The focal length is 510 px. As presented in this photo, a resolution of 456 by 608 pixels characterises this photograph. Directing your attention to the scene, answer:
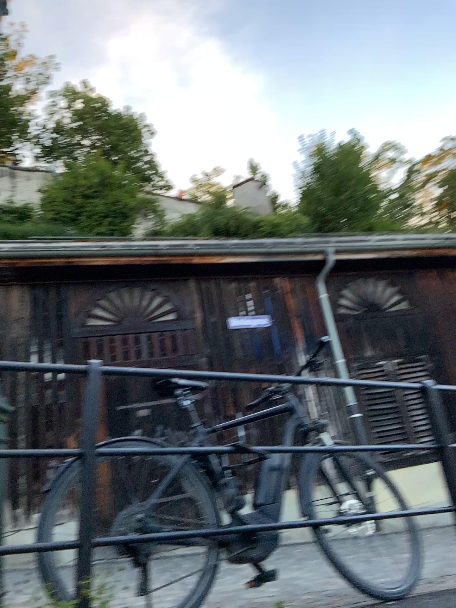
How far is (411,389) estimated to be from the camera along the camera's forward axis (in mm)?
2811

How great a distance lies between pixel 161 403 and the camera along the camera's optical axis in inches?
95.8

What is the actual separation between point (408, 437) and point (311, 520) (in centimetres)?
75

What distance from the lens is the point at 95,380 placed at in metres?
1.97

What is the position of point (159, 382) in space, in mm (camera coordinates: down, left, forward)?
(405, 324, 2416)

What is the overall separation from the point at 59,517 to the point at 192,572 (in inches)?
22.9

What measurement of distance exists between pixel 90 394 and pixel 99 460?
0.86 ft

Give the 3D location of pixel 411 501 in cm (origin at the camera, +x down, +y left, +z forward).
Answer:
(104, -94, 260)

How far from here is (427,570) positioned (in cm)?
247

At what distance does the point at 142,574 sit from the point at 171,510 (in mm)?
271

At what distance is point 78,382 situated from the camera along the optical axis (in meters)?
1.92

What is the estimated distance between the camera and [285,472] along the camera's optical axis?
2303mm

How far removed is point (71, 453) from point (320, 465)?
1.13m

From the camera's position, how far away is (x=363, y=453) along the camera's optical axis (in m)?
2.38

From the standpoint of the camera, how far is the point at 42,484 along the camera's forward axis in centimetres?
176

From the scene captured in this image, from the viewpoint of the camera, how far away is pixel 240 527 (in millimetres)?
2078

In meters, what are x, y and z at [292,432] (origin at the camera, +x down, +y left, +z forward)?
(0.67, -0.33, 2.53)
